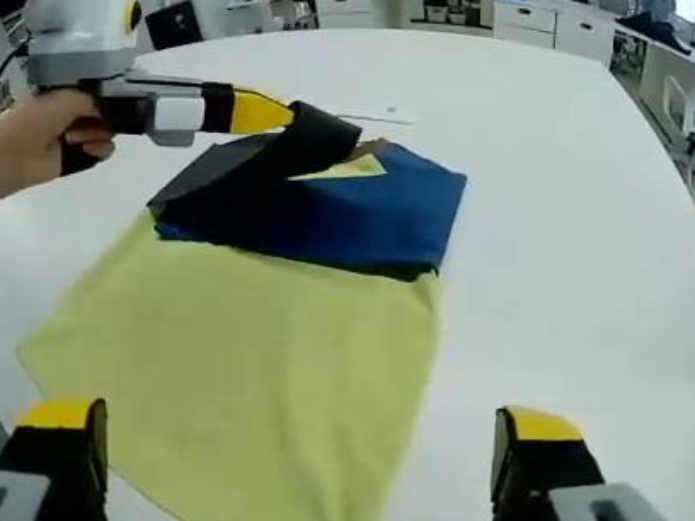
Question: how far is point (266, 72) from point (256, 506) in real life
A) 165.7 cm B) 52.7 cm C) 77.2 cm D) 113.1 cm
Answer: C)

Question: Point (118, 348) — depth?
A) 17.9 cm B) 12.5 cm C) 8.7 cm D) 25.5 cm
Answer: D)

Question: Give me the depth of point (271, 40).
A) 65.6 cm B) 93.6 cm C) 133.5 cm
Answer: B)

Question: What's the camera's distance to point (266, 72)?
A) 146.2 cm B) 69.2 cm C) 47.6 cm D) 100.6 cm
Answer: B)

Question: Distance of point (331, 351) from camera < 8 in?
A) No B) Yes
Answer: A)

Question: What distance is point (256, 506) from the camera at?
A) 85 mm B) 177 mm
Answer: B)

